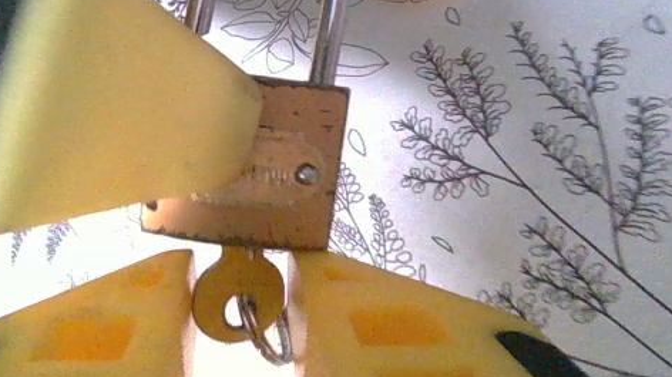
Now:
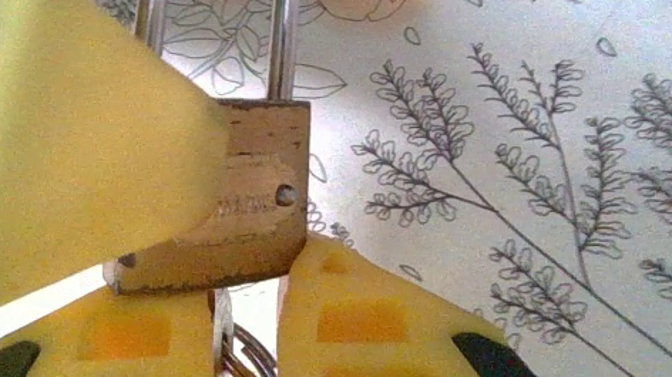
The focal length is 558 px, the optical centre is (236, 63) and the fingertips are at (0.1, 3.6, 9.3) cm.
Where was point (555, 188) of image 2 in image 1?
[592, 168]
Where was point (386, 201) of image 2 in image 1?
[421, 175]
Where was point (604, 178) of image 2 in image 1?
[645, 159]
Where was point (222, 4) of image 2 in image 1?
out of view
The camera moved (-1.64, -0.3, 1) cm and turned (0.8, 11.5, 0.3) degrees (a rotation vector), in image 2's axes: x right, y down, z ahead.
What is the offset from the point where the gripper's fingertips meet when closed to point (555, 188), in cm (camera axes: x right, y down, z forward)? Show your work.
Same point in image 1: (592, 168)
Lens distortion: small
With the camera's turn undone = (592, 168) rotated by (-0.8, -11.5, -0.3) degrees = (452, 164)
Shift in x = 452 - 555 = -103 px
Pixels from centre = 452 - 236 = 216 px
Depth = (focal length * move right - pixels from centre * move ahead) / shift = (558 * (-1.64) - 216 * 1) / (-103) = (-915.12 - 216) / (-103) = -1131.12 / (-103) = 11.0 cm
Right of the camera = (x - centre x) * depth / focal length = (555 - 236) * 11.0 / 558 = 6.3 cm
Down from the camera = (y - centre y) * depth / focal length = (188 - 63) * 11.0 / 558 = 2.5 cm
From the fingertips = (right, down, depth) - fingertips = (6.3, 2.5, 11.0) - (0.1, 3.6, 9.3) = (6.2, -1.1, 1.7) cm
Between the fingers? no
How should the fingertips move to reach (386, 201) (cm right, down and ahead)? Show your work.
Same point in image 1: (421, 175)
Lens distortion: small
With the camera's turn undone = (421, 175) rotated by (-0.8, -11.5, -0.3) degrees = (304, 177)
Shift in x = 304 - 386 = -82 px
Pixels from centre = 304 - 236 = 68 px
Depth = (focal length * move right - pixels from centre * move ahead) / shift = (558 * (-1.64) - 68 * 1) / (-82) = (-915.12 - 68) / (-82) = -983.12 / (-82) = 12.0 cm
Right of the camera = (x - centre x) * depth / focal length = (386 - 236) * 12.0 / 558 = 3.2 cm
Down from the camera = (y - centre y) * depth / focal length = (201 - 63) * 12.0 / 558 = 3.0 cm
From the fingertips = (right, down, depth) - fingertips = (3.2, 3.0, 12.0) - (0.1, 3.6, 9.3) = (3.1, -0.6, 2.7) cm
Between the fingers? no
